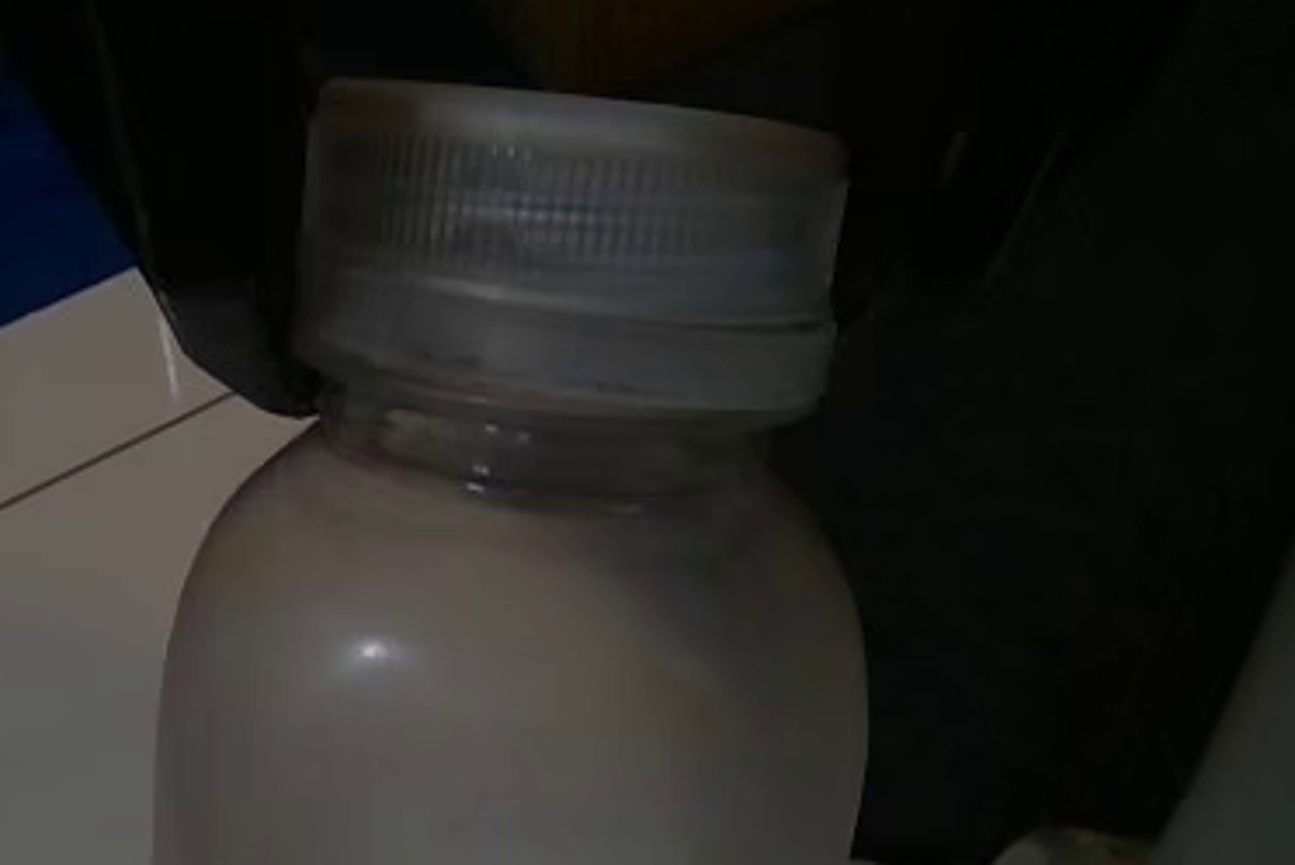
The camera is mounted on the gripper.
Can I get the width of the white cap near x=543, y=251? Approximately 1.7 centimetres.
how long is the white cap near x=543, y=251 I'd put the white cap near x=543, y=251 at 3.1 centimetres.
Compute the depth of the white cap near x=543, y=251 in camera coordinates. It's 7.7 centimetres away.
